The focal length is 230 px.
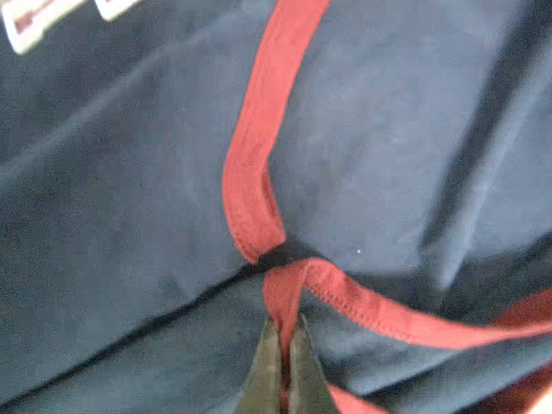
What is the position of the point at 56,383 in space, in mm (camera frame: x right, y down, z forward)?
(-99, 74, 108)

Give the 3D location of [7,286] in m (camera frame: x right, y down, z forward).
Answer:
(-0.117, 0.032, 0.103)

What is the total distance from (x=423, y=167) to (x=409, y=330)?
0.07 metres

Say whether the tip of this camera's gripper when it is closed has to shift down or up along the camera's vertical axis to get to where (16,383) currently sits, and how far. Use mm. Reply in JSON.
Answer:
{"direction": "down", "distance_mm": 24}

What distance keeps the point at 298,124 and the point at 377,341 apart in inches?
3.71

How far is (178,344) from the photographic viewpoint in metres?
0.11

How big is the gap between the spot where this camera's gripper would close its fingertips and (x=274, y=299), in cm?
1.3

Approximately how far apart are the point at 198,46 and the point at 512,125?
13.6 centimetres

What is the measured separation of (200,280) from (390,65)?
0.12 meters

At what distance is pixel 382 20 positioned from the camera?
0.10 metres

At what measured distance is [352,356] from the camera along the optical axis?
0.341 feet

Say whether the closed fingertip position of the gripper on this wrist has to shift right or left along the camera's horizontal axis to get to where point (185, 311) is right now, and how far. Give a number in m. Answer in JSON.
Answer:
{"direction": "left", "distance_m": 0.042}

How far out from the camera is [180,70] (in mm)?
99

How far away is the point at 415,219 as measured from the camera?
100 mm

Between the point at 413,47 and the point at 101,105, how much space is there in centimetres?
13.5

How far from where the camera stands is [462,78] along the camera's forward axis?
0.319 ft

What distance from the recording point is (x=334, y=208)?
10.1cm

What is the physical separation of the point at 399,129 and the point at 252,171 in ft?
0.21

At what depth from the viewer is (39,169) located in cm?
10.0

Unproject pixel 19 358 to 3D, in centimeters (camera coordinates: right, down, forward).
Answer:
(-11.2, 6.2, 10.4)

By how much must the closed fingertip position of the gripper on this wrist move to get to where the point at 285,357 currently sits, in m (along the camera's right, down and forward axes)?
(0.003, -0.001, -0.016)

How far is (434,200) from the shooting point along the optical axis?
0.325 ft
